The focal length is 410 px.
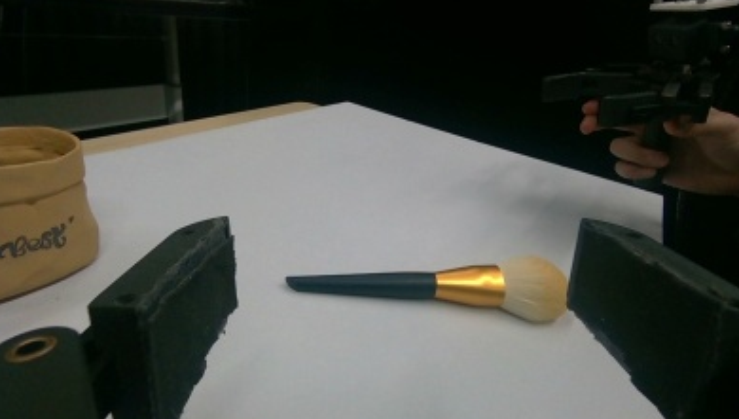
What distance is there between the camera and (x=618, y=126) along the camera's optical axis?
318mm

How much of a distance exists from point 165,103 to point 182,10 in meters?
0.714

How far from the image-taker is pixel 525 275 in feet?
0.887

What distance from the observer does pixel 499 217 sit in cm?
41.3

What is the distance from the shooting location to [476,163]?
0.544 metres

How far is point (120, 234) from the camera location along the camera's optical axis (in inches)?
11.66

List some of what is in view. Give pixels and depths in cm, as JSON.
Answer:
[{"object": "brush", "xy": [438, 287], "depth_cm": 27.0}]

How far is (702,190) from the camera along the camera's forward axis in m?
0.395

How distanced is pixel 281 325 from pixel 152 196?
19.3cm

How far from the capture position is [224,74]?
205.3 centimetres

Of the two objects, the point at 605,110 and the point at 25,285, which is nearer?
the point at 25,285

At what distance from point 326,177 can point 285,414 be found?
28.0 cm

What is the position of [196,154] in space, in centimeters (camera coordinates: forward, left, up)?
(44.4, 18.9, 6.0)

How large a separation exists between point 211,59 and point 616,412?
214.3 cm

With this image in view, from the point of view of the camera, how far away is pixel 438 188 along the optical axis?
0.453m

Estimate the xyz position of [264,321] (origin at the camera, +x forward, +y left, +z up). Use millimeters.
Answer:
(239, 62, -66)

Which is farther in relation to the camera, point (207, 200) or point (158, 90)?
point (158, 90)

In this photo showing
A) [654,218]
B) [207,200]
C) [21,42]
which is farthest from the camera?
[21,42]
